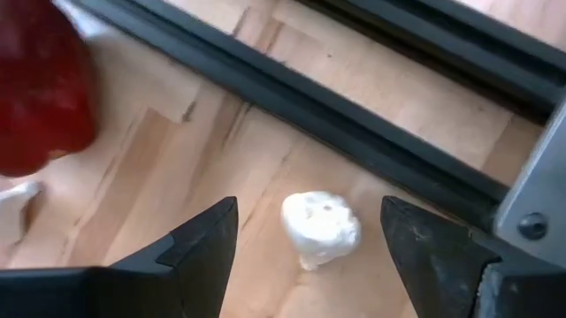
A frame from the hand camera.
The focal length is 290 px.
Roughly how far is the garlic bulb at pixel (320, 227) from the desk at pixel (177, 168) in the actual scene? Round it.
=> 8 centimeters
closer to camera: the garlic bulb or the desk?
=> the garlic bulb
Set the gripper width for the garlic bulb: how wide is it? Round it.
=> 3 centimeters
